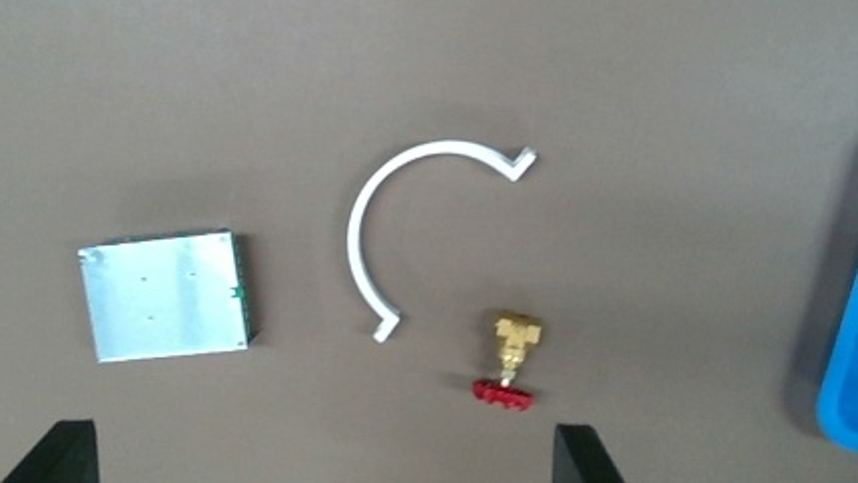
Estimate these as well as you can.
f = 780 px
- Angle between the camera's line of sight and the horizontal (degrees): 79 degrees
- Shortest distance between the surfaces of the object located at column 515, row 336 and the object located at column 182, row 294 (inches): 7.3 in
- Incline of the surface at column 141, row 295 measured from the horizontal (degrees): 0 degrees
